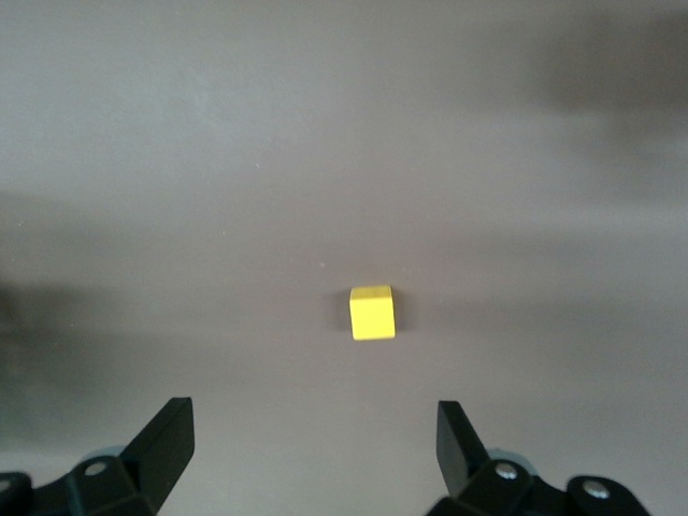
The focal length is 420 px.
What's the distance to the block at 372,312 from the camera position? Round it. Approx. 48 centimetres
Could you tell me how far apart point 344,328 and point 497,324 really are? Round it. Approx. 19 centimetres
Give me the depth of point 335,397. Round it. Approx. 57 centimetres
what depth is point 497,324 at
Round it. Approx. 52 centimetres
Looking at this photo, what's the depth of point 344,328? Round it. Approx. 54 centimetres
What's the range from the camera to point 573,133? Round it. Approx. 46 centimetres
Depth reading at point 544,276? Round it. Approx. 50 centimetres
